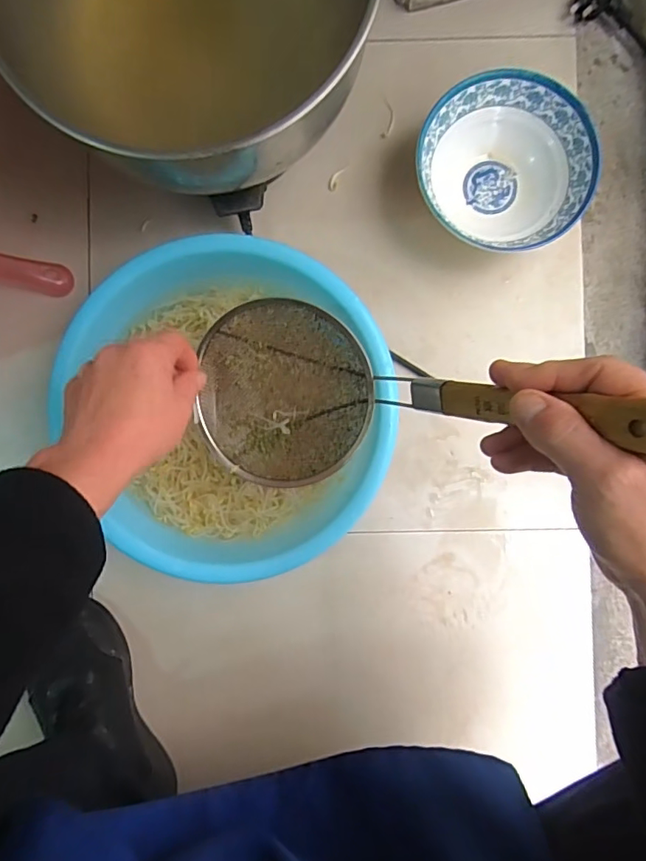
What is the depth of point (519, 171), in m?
0.550
